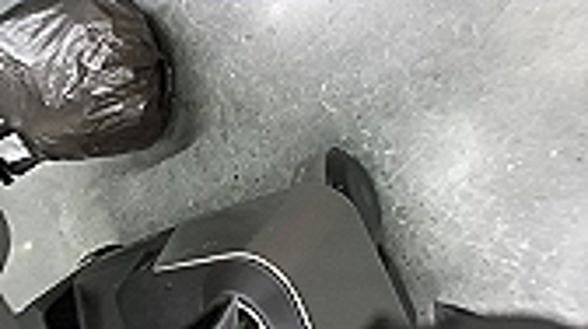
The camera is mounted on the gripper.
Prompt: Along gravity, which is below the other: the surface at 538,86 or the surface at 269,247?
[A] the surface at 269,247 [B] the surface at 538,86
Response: B

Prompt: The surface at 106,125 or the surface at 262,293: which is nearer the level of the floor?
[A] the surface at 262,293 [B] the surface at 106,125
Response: B

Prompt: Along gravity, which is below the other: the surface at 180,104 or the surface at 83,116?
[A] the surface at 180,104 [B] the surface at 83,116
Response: A

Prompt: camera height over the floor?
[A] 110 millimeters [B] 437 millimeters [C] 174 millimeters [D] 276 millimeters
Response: B

